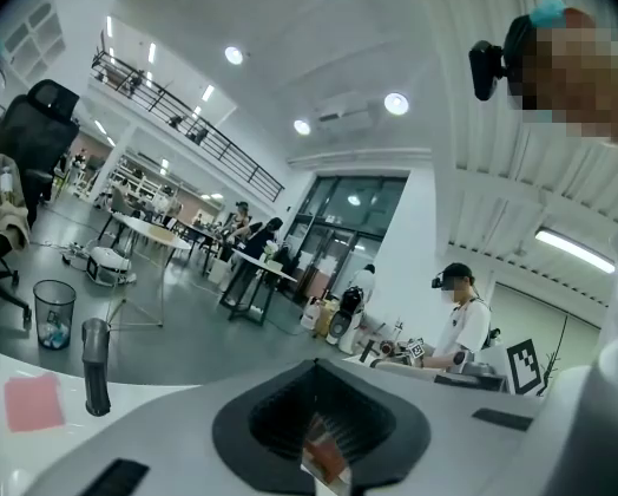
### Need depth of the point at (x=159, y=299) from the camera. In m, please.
approximately 1.52 m

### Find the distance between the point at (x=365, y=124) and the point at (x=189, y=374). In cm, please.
approximately 630 cm

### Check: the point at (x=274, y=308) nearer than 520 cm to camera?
yes

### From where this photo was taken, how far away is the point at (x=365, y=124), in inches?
approximately 183 in

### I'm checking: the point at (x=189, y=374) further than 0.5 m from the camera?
yes

